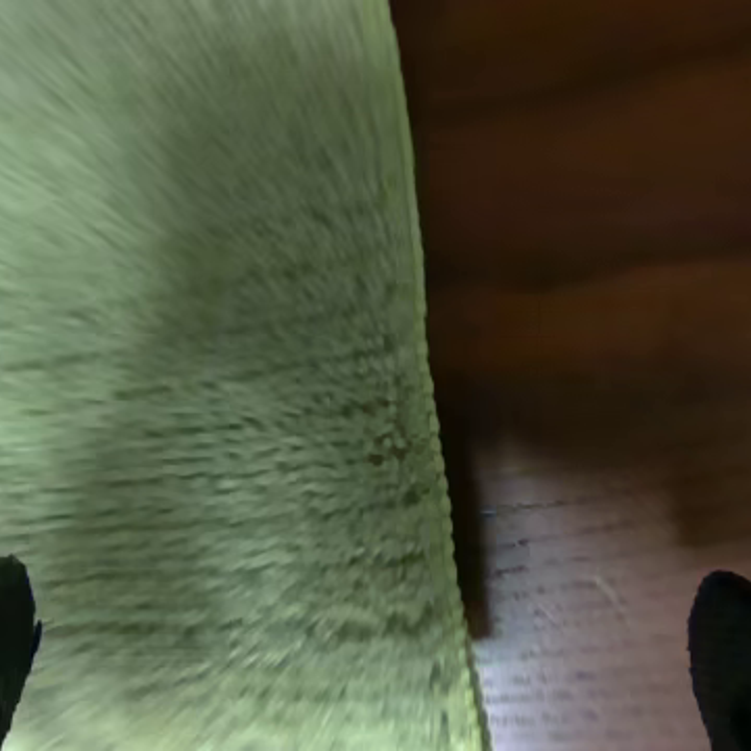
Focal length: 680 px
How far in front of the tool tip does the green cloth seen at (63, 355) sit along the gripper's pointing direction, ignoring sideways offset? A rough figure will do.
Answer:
0.03 meters
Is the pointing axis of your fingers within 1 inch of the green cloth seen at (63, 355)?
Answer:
nope
